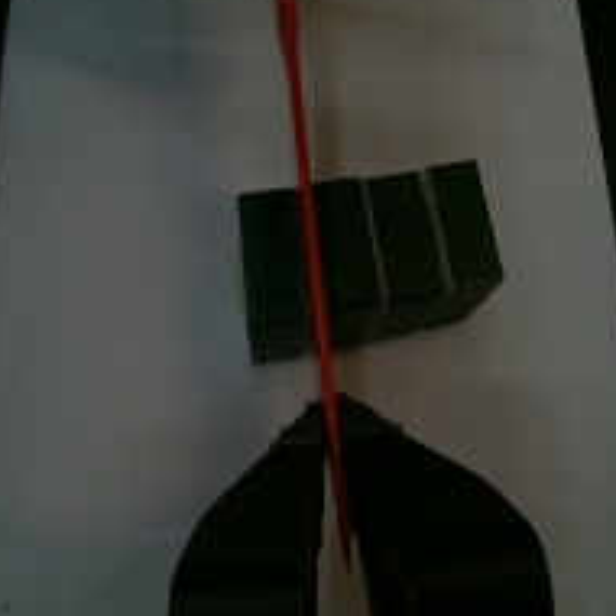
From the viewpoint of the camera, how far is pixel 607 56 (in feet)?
0.761

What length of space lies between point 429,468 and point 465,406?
9.2cm

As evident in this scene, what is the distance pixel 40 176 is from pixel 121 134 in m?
0.032

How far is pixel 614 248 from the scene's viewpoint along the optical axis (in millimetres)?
204

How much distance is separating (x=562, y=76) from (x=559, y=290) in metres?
0.080

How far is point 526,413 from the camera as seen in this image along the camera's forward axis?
7.15 inches

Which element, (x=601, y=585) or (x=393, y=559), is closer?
(x=393, y=559)

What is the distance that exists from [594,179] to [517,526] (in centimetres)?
17.8

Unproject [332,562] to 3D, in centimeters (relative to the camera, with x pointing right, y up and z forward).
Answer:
(0.8, -6.2, 15.8)

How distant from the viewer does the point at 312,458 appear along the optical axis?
10.3 centimetres

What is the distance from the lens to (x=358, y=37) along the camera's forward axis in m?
0.220

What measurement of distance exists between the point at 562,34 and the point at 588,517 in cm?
16.3

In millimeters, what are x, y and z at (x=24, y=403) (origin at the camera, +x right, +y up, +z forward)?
(-95, -24, 169)

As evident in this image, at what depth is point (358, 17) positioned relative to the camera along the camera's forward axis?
0.222 meters

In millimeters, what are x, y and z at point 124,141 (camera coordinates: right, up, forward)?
(-71, 48, 198)

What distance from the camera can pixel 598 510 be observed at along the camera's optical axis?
0.174m

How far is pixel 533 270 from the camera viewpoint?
0.198 metres

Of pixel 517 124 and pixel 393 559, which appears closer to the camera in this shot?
pixel 393 559

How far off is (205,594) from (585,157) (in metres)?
0.214

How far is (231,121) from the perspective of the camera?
0.665ft

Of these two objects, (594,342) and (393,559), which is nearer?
(393,559)
